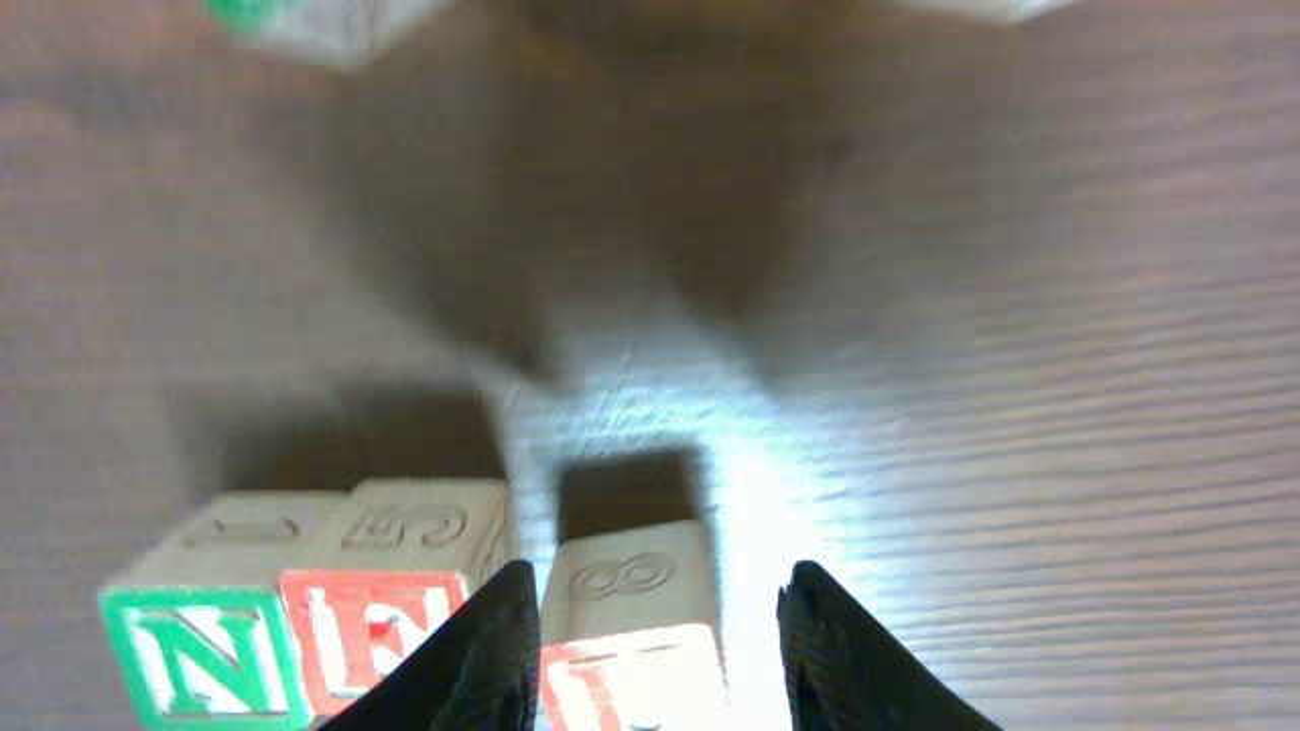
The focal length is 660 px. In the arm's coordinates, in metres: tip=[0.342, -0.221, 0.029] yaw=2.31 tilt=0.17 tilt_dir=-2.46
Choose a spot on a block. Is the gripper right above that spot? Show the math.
Block: pixel (630, 606)
Where the gripper would land: (648, 487)
Offset right in the image ≈ -0.003 m
Offset up in the image ≈ -0.011 m
Image right, in the arm's axes = (cos(yaw), sin(yaw)) = (cos(2.31), sin(2.31)) = (-0.674, 0.739)
Image up, in the arm's axes = (-sin(yaw), cos(yaw)) = (-0.739, -0.674)
Move = offset right · image right + offset up · image up = -0.003 · (-0.674, 0.739) + (-0.011) · (-0.739, -0.674) = (0.010, 0.005) m
Goal = tip + move = (0.342, -0.221) + (0.010, 0.005) = (0.352, -0.216) m
Length of the move = √(0.010² + 0.005²) = 0.011 m
Lined up (within 0.02 m)? 0.011 < 0.02, so yes
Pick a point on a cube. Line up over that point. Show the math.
Cube: pixel (417, 541)
Where the gripper would land: (648, 487)
Offset right in the image ≈ -0.039 m
Offset up in the image ≈ -0.001 m
Image right, in the arm's axes = (cos(yaw), sin(yaw)) = (cos(2.31), sin(2.31)) = (-0.674, 0.739)
Image up, in the arm's axes = (-sin(yaw), cos(yaw)) = (-0.739, -0.674)
Move = offset right · image right + offset up · image up = -0.039 · (-0.674, 0.739) + (-0.001) · (-0.739, -0.674) = (0.027, -0.028) m
Goal = tip + move = (0.342, -0.221) + (0.027, -0.028) = (0.369, -0.249) m
Length of the move = √(0.027² + (-0.028)²) = 0.039 m
Lined up before moving (within 0.02 m)? 0.039 ≥ 0.02, so no
